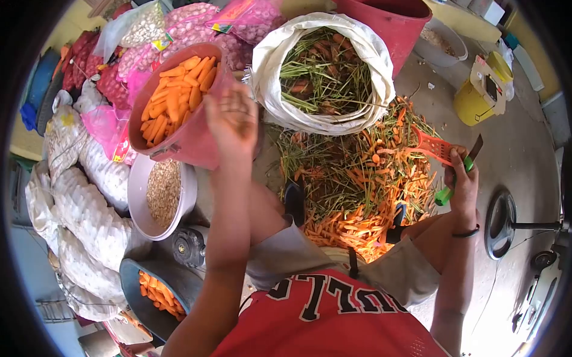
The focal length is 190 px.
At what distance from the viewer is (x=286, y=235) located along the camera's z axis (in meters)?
0.430

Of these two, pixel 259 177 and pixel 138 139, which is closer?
pixel 138 139

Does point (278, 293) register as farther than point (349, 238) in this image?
No

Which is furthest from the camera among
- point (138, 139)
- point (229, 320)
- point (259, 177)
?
point (259, 177)

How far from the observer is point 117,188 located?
2.857 ft

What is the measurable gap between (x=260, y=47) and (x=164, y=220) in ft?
3.521

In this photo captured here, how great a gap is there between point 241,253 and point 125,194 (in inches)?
46.41

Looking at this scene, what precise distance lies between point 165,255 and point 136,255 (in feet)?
0.755

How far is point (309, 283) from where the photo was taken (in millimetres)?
284

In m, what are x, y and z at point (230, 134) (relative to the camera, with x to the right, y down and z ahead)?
(-0.097, -0.076, 0.310)

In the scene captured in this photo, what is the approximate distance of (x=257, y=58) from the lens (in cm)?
56.0

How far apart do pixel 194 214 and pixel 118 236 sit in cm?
54.8

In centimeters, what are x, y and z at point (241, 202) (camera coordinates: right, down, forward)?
(-8.0, 4.3, 32.6)

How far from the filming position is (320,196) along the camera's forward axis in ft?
2.470

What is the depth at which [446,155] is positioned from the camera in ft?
0.803

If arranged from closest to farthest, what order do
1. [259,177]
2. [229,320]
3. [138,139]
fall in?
1. [229,320]
2. [138,139]
3. [259,177]

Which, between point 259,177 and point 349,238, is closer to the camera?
point 349,238

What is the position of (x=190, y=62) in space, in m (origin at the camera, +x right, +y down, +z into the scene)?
(-0.373, -0.452, 0.547)

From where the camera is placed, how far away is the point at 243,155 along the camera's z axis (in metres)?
0.319

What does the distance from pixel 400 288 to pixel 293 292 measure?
0.256 metres

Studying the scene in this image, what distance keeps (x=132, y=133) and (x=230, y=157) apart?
1.961ft

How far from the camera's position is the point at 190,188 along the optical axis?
2.940 ft

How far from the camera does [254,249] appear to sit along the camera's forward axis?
0.392 m
